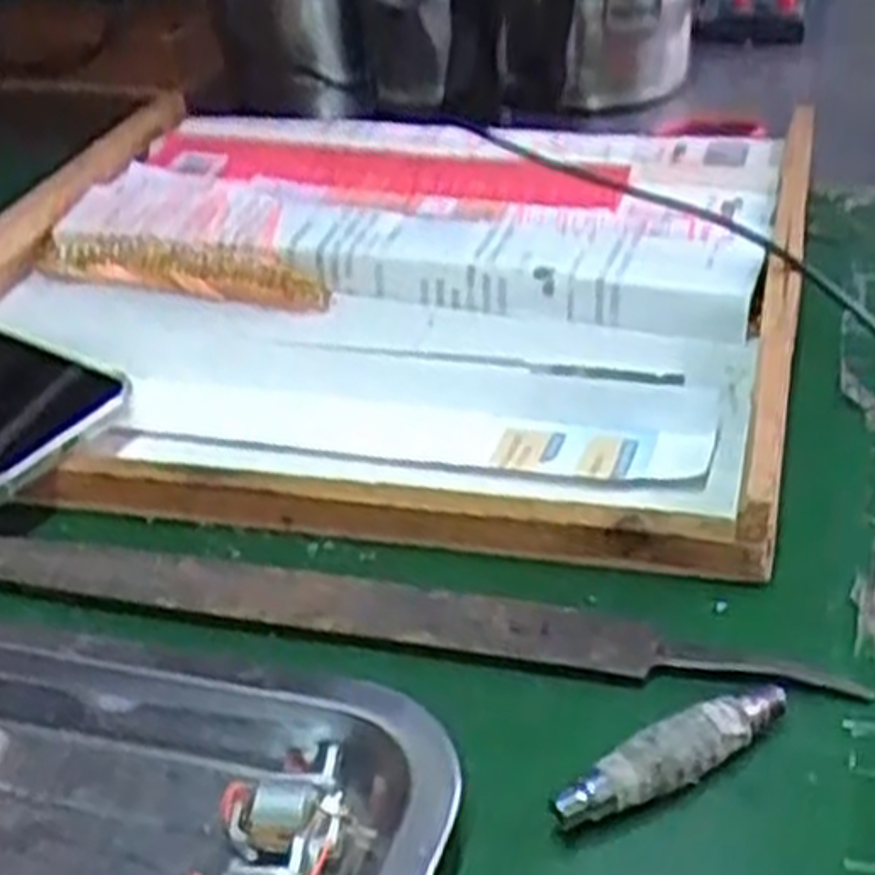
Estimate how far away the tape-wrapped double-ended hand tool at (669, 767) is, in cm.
32.7
